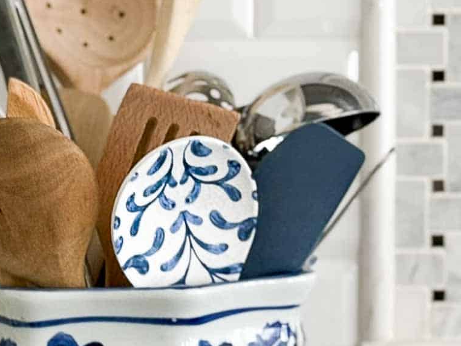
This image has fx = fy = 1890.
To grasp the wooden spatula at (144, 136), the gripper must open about 6.2 cm.
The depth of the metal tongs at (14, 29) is 113.7 cm.
